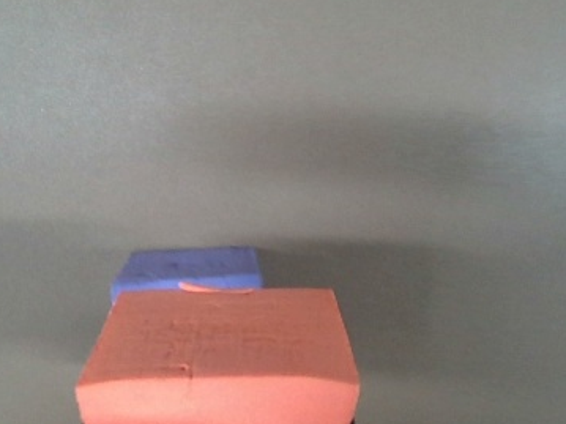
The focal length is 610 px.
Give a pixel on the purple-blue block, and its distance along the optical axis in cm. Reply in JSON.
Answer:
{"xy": [188, 271], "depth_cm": 26.8}

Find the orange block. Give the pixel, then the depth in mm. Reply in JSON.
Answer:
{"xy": [218, 385], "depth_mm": 127}

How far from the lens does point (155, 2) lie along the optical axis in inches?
11.39

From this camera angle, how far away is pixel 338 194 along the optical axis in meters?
0.311

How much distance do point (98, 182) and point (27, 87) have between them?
0.056 meters

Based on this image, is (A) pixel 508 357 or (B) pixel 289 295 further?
(A) pixel 508 357

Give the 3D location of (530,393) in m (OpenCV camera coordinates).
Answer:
(0.136, 0.100, 0.337)

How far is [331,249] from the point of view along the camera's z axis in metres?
0.316

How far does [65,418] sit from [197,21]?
0.713ft

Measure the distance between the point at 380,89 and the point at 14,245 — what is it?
199 mm

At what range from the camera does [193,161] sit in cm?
30.3

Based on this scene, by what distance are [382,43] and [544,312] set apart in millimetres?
167

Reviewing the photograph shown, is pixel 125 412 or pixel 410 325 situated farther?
pixel 410 325

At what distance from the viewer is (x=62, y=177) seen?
29.9 centimetres

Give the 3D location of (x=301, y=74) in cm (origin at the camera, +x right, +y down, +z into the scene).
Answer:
(0.9, -6.7, 30.0)

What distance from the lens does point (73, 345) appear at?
0.314 m

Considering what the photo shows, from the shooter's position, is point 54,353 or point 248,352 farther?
point 54,353

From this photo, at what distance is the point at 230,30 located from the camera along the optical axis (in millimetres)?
294

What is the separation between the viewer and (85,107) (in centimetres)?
29.5
